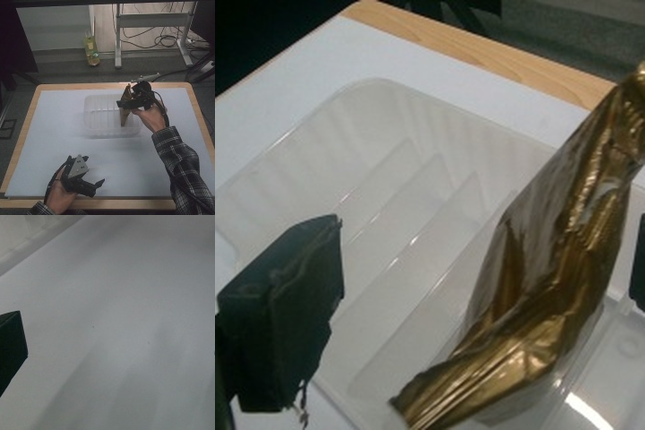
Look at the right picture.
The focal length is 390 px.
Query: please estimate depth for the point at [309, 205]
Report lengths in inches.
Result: The point at [309, 205] sits about 9.9 inches away.
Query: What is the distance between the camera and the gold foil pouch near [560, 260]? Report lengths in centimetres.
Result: It's roughly 7.9 centimetres from the lens.
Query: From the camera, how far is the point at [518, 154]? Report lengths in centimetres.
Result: I'd estimate 19.7 centimetres.
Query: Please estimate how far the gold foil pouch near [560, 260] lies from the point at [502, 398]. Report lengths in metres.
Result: Around 0.030 metres, point to point.
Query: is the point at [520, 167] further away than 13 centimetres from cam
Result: yes
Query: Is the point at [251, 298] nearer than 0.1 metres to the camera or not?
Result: yes
